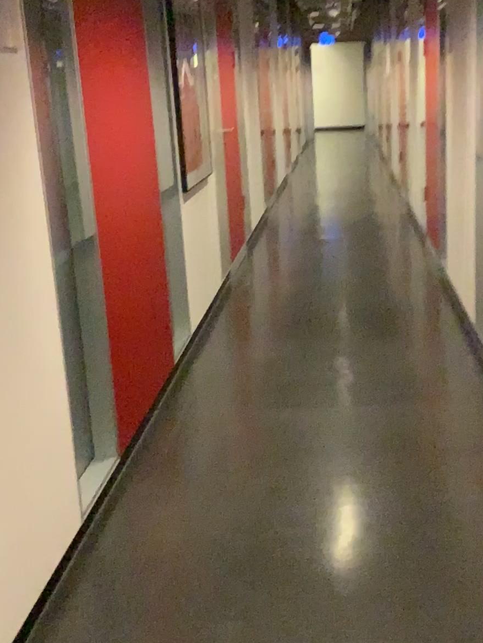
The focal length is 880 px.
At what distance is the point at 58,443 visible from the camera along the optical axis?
103 inches

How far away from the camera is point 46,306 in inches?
98.8

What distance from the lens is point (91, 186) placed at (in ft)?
10.4

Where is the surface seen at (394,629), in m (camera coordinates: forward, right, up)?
(2.27, 0.39, -0.79)

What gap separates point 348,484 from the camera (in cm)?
309

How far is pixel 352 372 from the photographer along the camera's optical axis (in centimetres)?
421

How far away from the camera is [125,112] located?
3.45 metres

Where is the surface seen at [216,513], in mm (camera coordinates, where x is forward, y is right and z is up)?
(2946, -82, -632)

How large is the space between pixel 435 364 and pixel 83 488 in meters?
2.00

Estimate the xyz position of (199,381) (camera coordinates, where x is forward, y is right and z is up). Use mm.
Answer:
(4237, -199, -283)

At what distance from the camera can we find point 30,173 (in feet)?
8.00

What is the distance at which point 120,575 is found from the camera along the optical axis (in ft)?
8.59

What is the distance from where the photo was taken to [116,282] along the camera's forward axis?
333 centimetres
